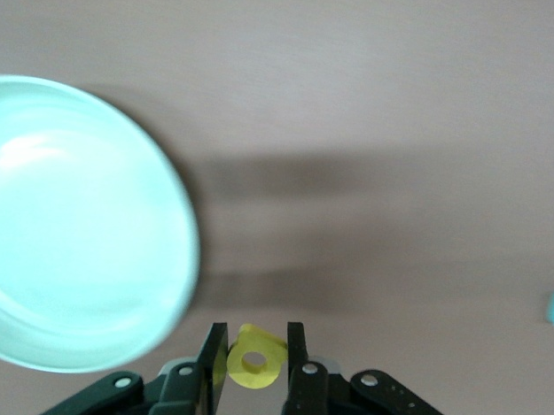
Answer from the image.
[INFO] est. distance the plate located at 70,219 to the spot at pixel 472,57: 277 millimetres
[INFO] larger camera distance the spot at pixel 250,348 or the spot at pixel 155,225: The spot at pixel 155,225
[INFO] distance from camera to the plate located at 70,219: 234 millimetres
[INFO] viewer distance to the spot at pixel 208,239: 237 millimetres
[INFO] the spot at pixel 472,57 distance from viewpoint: 203 millimetres
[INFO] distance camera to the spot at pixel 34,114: 214 millimetres
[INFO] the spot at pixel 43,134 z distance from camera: 220 millimetres
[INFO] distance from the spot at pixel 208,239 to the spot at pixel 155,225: 36 millimetres
